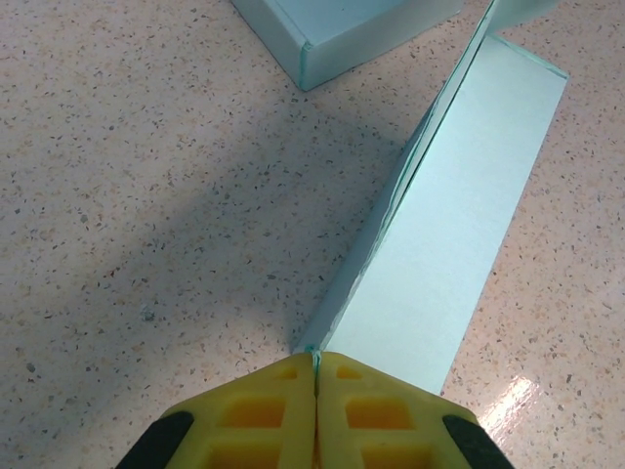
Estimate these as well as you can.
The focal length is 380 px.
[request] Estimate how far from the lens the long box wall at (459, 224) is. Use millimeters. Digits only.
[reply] 132
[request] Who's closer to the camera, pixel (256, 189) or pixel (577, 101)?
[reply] pixel (256, 189)
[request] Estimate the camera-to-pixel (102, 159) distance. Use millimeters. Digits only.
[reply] 239
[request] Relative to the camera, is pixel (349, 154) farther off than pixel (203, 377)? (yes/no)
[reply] Yes
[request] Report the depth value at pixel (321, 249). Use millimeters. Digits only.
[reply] 233
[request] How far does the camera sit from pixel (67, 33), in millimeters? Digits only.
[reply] 264
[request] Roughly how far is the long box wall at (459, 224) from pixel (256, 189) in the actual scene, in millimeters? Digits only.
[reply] 141
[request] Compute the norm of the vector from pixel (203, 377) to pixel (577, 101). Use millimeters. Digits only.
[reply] 323
